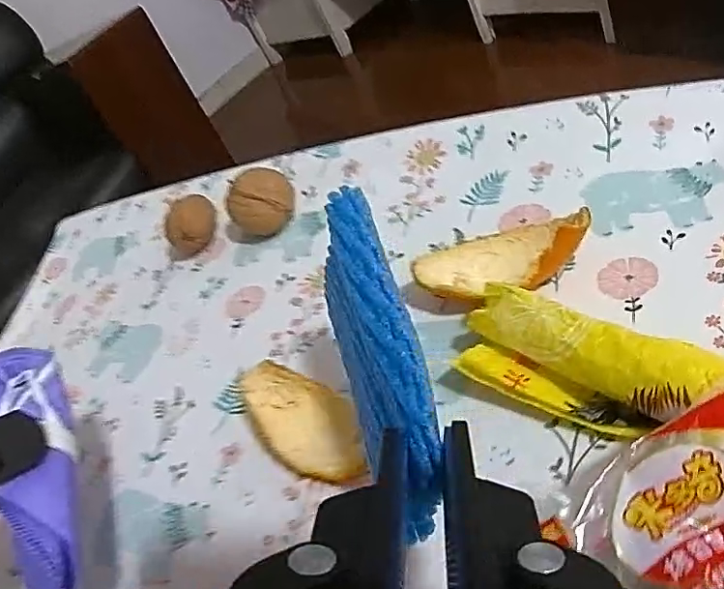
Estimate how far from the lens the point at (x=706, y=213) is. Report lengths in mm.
About 210 millimeters.
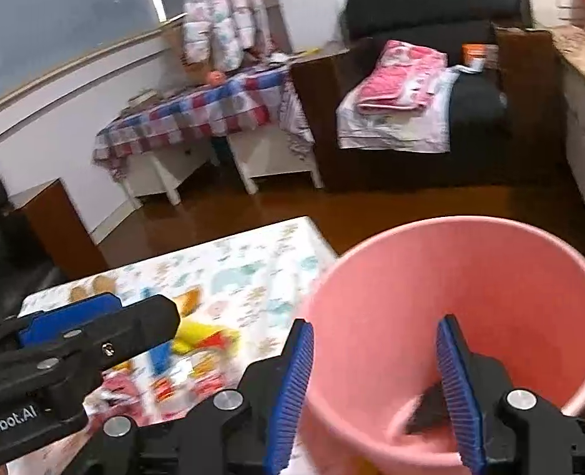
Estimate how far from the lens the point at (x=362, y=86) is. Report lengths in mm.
About 1274 millimeters.
